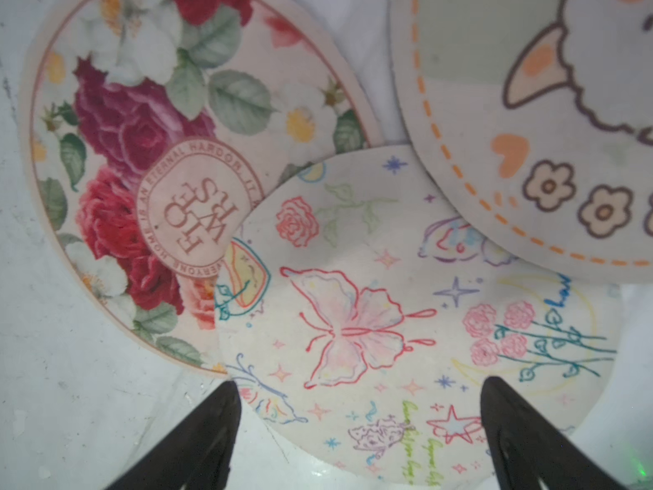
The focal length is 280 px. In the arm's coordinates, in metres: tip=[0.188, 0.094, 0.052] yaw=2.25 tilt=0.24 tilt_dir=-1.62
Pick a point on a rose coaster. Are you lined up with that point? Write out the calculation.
Rose coaster: at (137, 141)
Where the gripper would land: (375, 324)
Gap right in the image ≈ -0.109 m
Gap up in the image ≈ 0.077 m
Image right, in the arm's axes = (cos(yaw), sin(yaw)) = (cos(2.25), sin(2.25)) = (-0.628, 0.778)
Image up, in the arm's axes = (-sin(yaw), cos(yaw)) = (-0.778, -0.628)
Move = gap right · image right + gap up · image up = -0.109 · (-0.628, 0.778) + 0.077 · (-0.778, -0.628) = (0.009, -0.133) m
Target = tip + move = (0.188, 0.094) + (0.009, -0.133) = (0.197, -0.039) m
Length of the move = √(0.009² + (-0.133)²) = 0.133 m
Lined up (within 0.02 m)? 0.133 ≥ 0.02, so no
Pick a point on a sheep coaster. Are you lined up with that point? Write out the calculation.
Sheep coaster: at (569, 141)
Where the gripper would land: (375, 324)
Gap right in the image ≈ 0.066 m
Gap up in the image ≈ 0.077 m
Image right, in the arm's axes = (cos(yaw), sin(yaw)) = (cos(2.25), sin(2.25)) = (-0.628, 0.778)
Image up, in the arm's axes = (-sin(yaw), cos(yaw)) = (-0.778, -0.628)
Move = gap right · image right + gap up · image up = 0.066 · (-0.628, 0.778) + 0.077 · (-0.778, -0.628) = (-0.101, 0.003) m
Target = tip + move = (0.188, 0.094) + (-0.101, 0.003) = (0.087, 0.097) m
Length of the move = √((-0.101)² + 0.003²) = 0.101 m
Lined up (within 0.02 m)? 0.101 ≥ 0.02, so no
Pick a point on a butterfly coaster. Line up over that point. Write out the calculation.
Butterfly coaster: at (353, 319)
Where the gripper would land: (375, 324)
Gap right in the image ≈ -0.011 m
Gap up in the image ≈ 0.001 m
Image right, in the arm's axes = (cos(yaw), sin(yaw)) = (cos(2.25), sin(2.25)) = (-0.628, 0.778)
Image up, in the arm's axes = (-sin(yaw), cos(yaw)) = (-0.778, -0.628)
Move = gap right · image right + gap up · image up = -0.011 · (-0.628, 0.778) + 0.001 · (-0.778, -0.628) = (0.006, -0.009) m
Target = tip + move = (0.188, 0.094) + (0.006, -0.009) = (0.194, 0.085) m
Length of the move = √(0.006² + (-0.009)²) = 0.011 m
Lined up before moving (within 0.02 m)? 0.011 < 0.02, so yes
